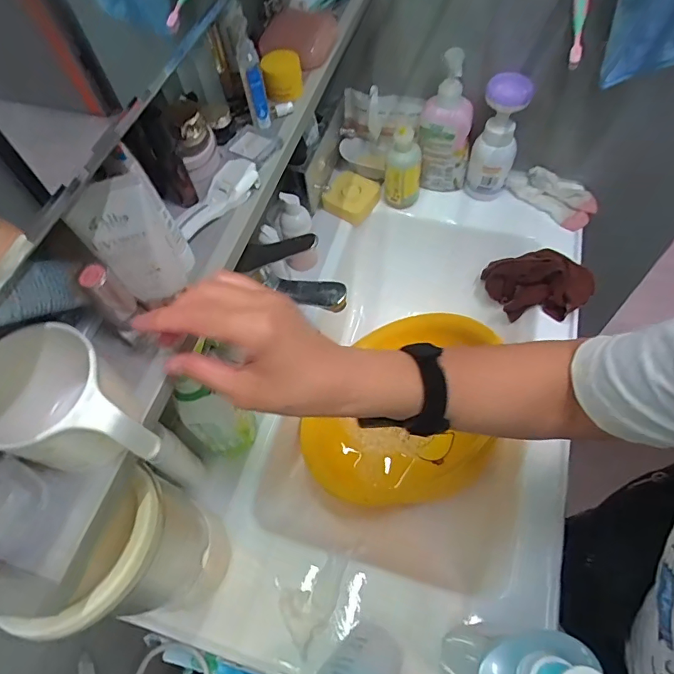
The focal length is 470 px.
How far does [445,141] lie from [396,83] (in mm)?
234

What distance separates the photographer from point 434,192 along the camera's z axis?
0.849 m

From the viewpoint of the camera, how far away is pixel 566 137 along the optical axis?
2.456 feet

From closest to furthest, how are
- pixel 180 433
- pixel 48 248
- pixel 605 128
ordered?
pixel 48 248
pixel 180 433
pixel 605 128

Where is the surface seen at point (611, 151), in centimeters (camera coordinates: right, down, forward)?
(44.9, -30.3, 77.5)

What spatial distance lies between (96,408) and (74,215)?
115mm

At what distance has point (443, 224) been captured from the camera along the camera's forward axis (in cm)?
82.5

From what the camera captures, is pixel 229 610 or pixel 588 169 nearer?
pixel 229 610

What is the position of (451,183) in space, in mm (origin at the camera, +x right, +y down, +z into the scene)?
(202, -269, 829)

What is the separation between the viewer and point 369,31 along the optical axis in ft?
2.455

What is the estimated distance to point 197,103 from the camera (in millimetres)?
454

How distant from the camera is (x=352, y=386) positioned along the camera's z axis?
1.065 ft

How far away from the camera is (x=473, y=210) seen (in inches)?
33.24

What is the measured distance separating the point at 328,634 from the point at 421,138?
71.6 cm

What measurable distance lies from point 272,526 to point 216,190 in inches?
15.92

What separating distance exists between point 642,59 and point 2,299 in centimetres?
71.3

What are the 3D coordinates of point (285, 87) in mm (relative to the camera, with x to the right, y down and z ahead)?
(-53, -261, 494)

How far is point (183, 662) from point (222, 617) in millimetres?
58

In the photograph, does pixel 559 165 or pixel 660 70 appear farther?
pixel 559 165

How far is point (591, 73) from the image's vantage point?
24.94 inches

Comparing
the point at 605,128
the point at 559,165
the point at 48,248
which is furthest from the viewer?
the point at 559,165

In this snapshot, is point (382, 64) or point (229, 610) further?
point (382, 64)

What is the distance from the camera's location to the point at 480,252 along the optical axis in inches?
31.99
